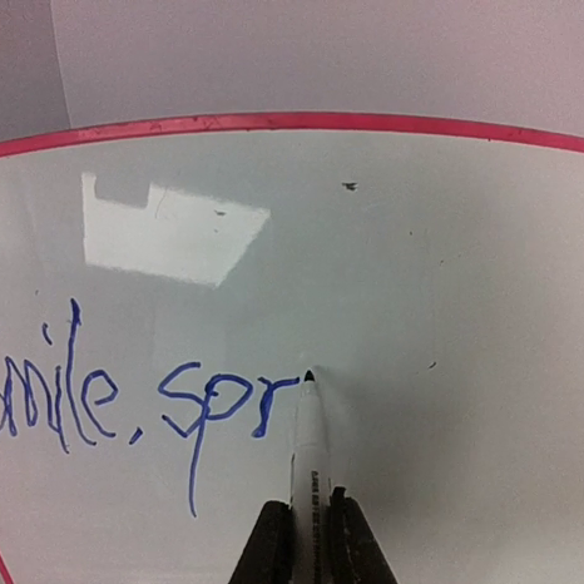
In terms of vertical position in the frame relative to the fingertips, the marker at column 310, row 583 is further down.
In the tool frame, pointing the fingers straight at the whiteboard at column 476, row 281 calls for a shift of 5.7 cm to the right and 3.1 cm up.
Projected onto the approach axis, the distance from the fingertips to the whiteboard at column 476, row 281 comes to 7.0 cm.
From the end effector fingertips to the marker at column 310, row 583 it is 2.3 cm.
